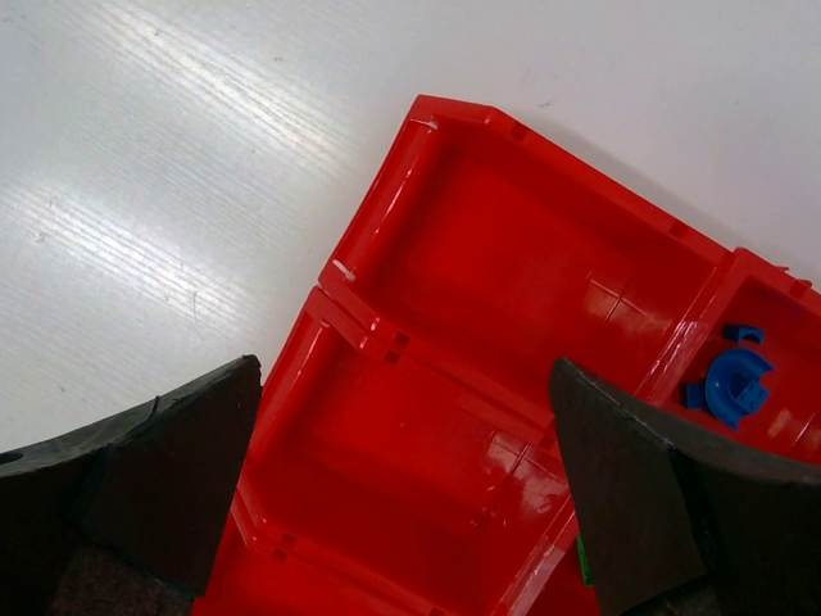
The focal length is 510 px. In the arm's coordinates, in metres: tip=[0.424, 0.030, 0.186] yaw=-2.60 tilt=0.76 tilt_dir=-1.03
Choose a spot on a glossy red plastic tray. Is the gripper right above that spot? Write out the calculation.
Glossy red plastic tray: at (403, 484)
Going straight down, the gripper lands at: (413, 302)
Error right in the image ~ -0.008 m
Error up in the image ~ -0.121 m
Image right, in the arm's axes = (cos(yaw), sin(yaw)) = (cos(-2.60), sin(-2.60)) = (-0.857, -0.516)
Image up, in the arm's axes = (-sin(yaw), cos(yaw)) = (0.516, -0.857)
Move = error right * image right + error up * image up = -0.008 * (-0.857, -0.516) + (-0.121) * (0.516, -0.857) = (-0.056, 0.108) m
Goal = tip + move = (0.424, 0.030) + (-0.056, 0.108) = (0.368, 0.138) m
Length of the move = sqrt((-0.056)**2 + 0.108**2) = 0.122 m
Lined up (within 0.02 m)? 0.122 >= 0.02, so no
